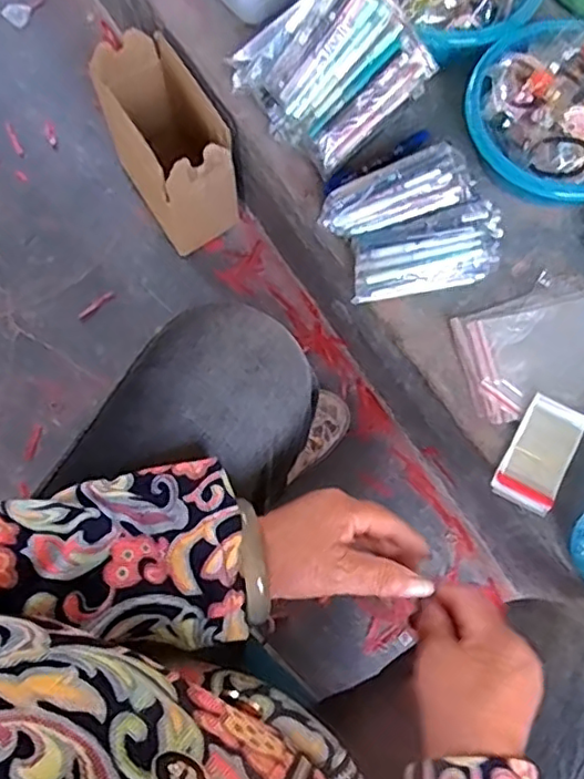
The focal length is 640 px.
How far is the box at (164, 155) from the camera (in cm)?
88.2
